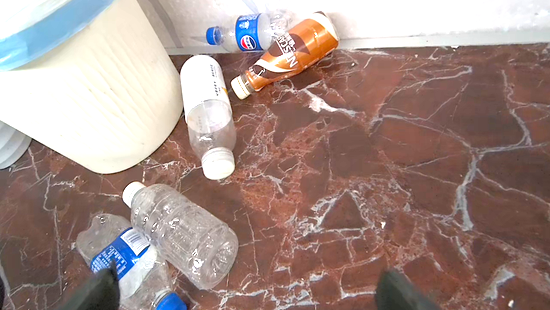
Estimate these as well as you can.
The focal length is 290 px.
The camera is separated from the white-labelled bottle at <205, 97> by 15.5 inches.
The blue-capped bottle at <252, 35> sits 18.6 inches from the camera.
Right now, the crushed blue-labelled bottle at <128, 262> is 11.3 inches from the gripper tips.
